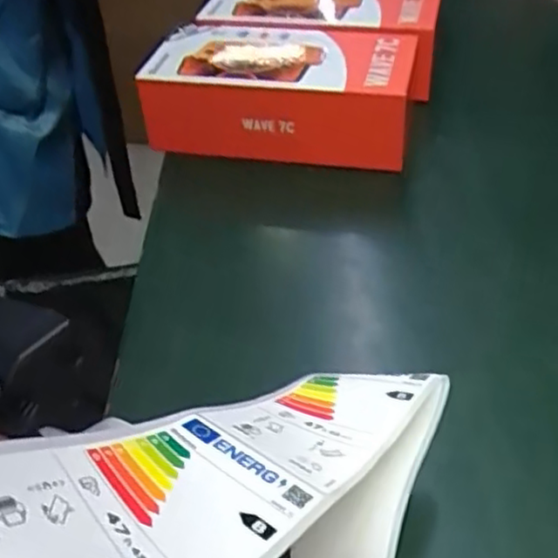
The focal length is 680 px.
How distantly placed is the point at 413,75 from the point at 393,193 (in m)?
0.107

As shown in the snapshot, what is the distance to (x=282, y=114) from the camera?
45.8 centimetres

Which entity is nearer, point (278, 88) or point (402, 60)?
point (278, 88)

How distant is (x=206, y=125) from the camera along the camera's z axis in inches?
18.80

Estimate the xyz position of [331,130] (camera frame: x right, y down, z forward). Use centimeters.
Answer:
(3.5, -9.8, 45.6)

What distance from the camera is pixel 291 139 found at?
468mm

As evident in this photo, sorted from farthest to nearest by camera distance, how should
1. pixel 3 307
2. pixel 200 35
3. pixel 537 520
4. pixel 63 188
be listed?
1. pixel 63 188
2. pixel 200 35
3. pixel 537 520
4. pixel 3 307

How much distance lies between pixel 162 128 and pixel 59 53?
393 millimetres

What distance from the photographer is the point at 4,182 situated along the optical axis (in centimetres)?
81.7

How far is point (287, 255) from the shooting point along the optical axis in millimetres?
439

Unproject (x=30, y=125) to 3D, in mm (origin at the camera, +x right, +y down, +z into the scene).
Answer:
(-292, -180, 824)

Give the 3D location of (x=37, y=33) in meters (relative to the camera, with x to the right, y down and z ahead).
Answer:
(-0.266, -0.270, 0.780)

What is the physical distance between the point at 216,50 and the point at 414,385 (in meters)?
0.322

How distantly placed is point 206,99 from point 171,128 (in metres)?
0.038

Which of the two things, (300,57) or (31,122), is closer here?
(300,57)

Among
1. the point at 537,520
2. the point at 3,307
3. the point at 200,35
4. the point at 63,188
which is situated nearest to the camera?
the point at 3,307

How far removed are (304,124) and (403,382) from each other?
9.63 inches

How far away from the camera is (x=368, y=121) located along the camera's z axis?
447 mm

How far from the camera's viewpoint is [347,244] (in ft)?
1.453

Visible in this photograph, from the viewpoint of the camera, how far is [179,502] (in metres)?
0.171

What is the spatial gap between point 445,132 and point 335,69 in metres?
0.104

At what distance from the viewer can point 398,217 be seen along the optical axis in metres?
0.460

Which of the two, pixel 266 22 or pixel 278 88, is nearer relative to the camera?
pixel 278 88
